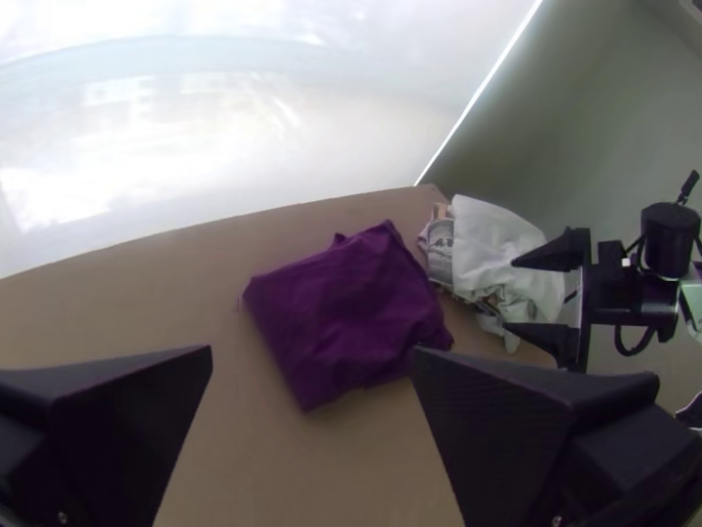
> Which is at a greater distance from the camera, the spot at (277,20) or the spot at (450,34)?
The spot at (450,34)
> Report the depth value at the spot at (86,159). Measure in m.
Roughly 0.465 metres
> How far from the camera would you say the spot at (308,424) is in m?
Roughly 0.375 metres
> How far does the spot at (136,384) sit from the spot at (277,20) in m?
Roughly 0.627 metres
> Estimate depth: the spot at (136,384). Measure in m.
Roughly 0.058 metres
> Using depth, how far is the spot at (556,114) from the spot at (308,424) in m?
Roughly 1.772 metres
> I'd like the distance from the camera to the spot at (312,69). Measure in m.
Roughly 0.614 metres
